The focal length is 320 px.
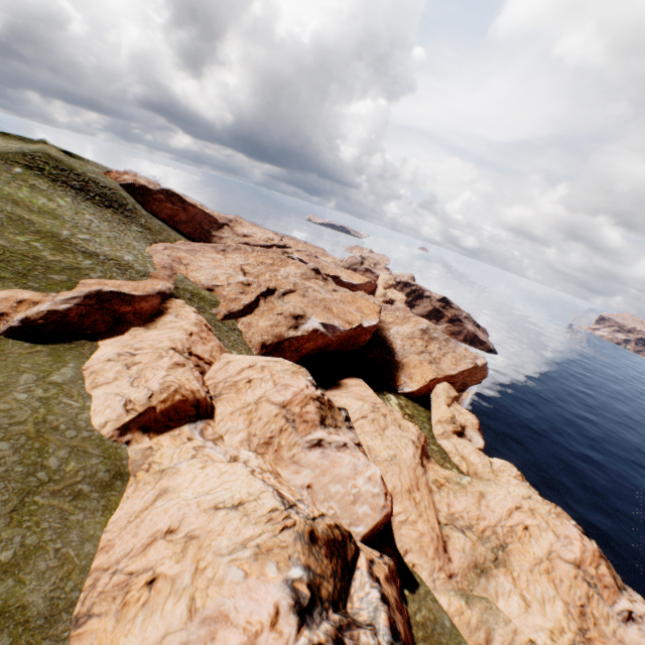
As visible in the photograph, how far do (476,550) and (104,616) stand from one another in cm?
2515

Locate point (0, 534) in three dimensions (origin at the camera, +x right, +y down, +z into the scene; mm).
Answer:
(-11981, 7894, 12000)

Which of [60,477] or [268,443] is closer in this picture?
[60,477]

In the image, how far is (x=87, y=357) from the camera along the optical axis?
77.4ft

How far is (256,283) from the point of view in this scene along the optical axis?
49.3 meters

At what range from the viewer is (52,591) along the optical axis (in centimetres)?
1154

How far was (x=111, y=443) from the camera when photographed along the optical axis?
695 inches

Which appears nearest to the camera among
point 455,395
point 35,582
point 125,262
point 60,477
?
point 35,582

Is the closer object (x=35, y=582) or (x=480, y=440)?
(x=35, y=582)

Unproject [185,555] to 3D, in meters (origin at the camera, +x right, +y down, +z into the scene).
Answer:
(-4.84, 8.27, 11.43)

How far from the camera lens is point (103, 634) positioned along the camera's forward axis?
1072 centimetres

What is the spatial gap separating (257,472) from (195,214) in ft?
226

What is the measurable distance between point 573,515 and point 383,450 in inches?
1319

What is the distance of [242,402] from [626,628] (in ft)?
103

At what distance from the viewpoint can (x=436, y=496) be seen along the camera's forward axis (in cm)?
2959

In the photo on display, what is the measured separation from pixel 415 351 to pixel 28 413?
57.5m

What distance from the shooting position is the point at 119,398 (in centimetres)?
1977

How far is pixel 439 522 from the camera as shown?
26.9 metres

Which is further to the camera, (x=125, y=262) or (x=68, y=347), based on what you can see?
(x=125, y=262)

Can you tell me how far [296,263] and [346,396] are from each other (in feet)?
139

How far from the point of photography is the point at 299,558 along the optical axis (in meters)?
11.5

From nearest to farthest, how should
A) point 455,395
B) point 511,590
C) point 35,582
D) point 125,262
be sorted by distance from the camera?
point 35,582 < point 511,590 < point 125,262 < point 455,395

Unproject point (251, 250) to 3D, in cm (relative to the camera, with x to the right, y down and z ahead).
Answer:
(-1515, -1536, 6875)
